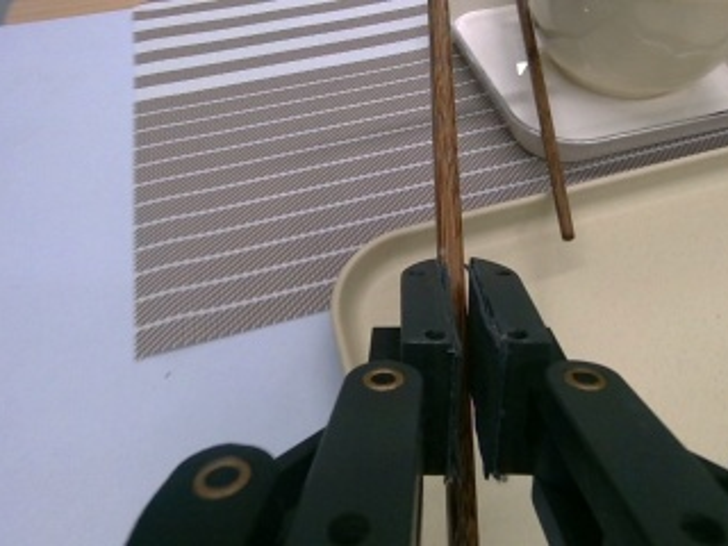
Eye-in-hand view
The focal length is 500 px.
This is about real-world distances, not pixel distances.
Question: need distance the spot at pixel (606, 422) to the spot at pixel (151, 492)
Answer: 14.5 centimetres

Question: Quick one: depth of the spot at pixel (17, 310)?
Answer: 19.8 centimetres

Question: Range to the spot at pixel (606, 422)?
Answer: 5.6 centimetres

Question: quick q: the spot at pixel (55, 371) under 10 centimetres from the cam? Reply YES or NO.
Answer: NO

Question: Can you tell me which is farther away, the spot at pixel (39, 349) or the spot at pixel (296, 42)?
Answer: the spot at pixel (296, 42)

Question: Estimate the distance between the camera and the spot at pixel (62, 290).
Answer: 20.2 centimetres

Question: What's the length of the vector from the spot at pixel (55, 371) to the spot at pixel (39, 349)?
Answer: 1.3 centimetres

